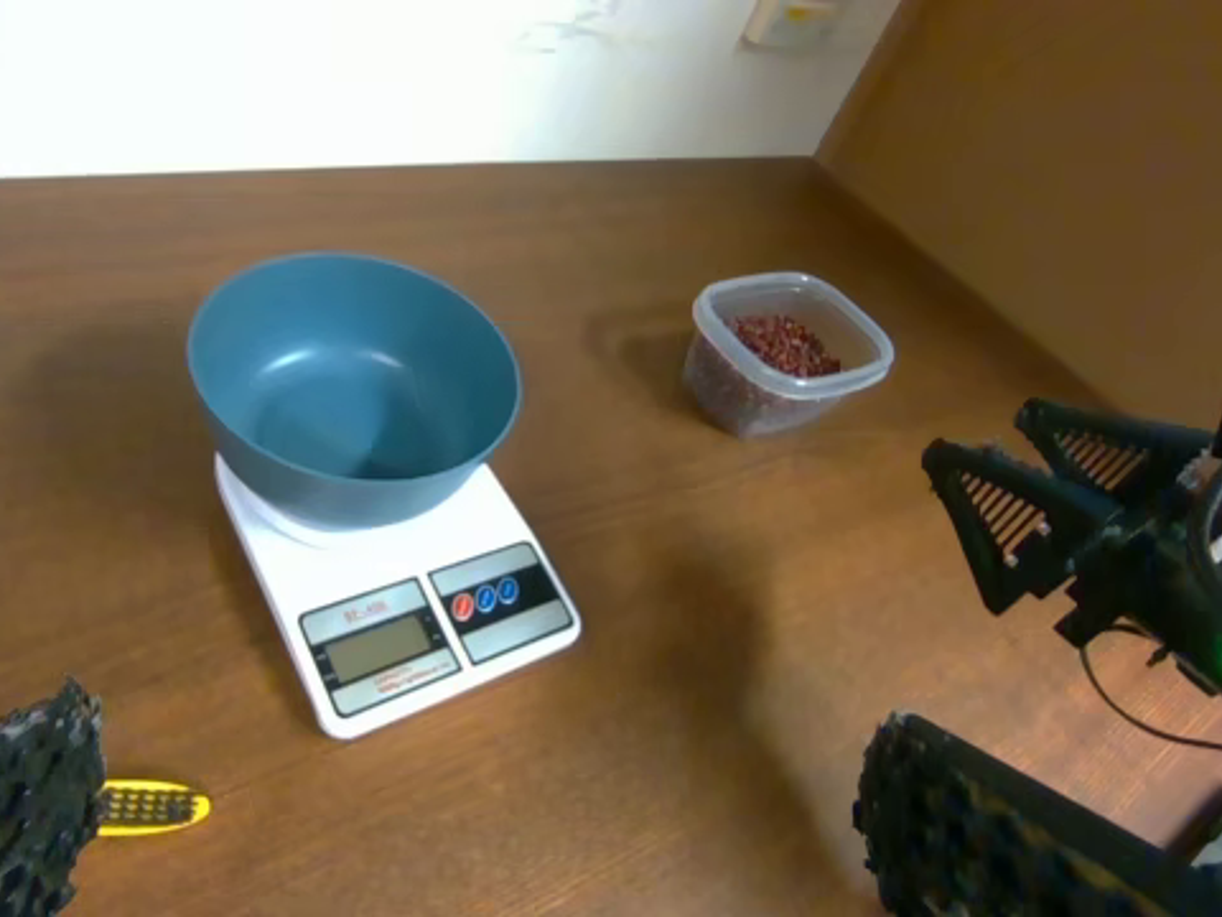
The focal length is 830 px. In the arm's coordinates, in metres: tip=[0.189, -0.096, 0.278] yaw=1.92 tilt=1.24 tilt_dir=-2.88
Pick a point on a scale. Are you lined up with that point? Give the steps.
Scale: at (418, 602)
Spot straight below the gripper: below the image
Gap right in the image: about 0.032 m
Gap up in the image: about 0.204 m
Image right, in the arm's axes = (cos(yaw), sin(yaw)) = (cos(1.92), sin(1.92)) = (-0.342, 0.940)
Image up, in the arm's axes = (-sin(yaw), cos(yaw)) = (-0.940, -0.342)
Move = gap right * image right + gap up * image up = 0.032 * (-0.342, 0.940) + 0.204 * (-0.940, -0.342) = (-0.203, -0.040) m
Goal = tip + move = (0.189, -0.096) + (-0.203, -0.040) = (-0.014, -0.136) m
Distance to move = sqrt((-0.203)^2 + (-0.040)^2) = 0.207 m
Lined up (within 0.02 m)? 0.207 >= 0.02, so no
